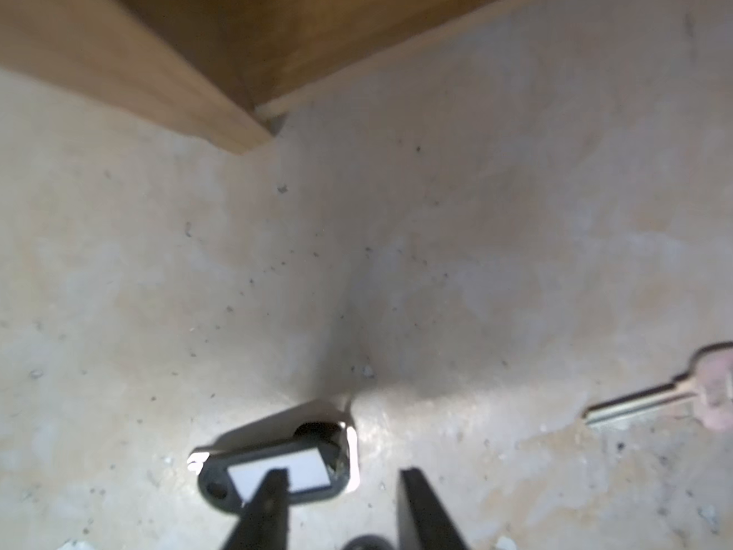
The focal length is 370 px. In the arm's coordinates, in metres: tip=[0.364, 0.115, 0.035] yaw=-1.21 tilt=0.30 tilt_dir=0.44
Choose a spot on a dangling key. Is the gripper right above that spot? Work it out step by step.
Dangling key: pixel (717, 386)
Going straight down, the gripper lands at: (331, 443)
Gap right in the image ≈ 0.117 m
Gap up in the image ≈ 0.018 m
Image right, in the arm's axes = (cos(yaw), sin(yaw)) = (cos(-1.21), sin(-1.21)) = (0.353, -0.936)
Image up, in the arm's axes = (-sin(yaw), cos(yaw)) = (0.936, 0.353)
Move = gap right · image right + gap up · image up = 0.117 · (0.353, -0.936) + 0.018 · (0.936, 0.353) = (0.058, -0.103) m
New position = tip + move = (0.364, 0.115) + (0.058, -0.103) = (0.422, 0.012) m
Length of the move = √(0.058² + (-0.103)²) = 0.118 m
Lined up (within 0.02 m)? 0.118 ≥ 0.02, so no
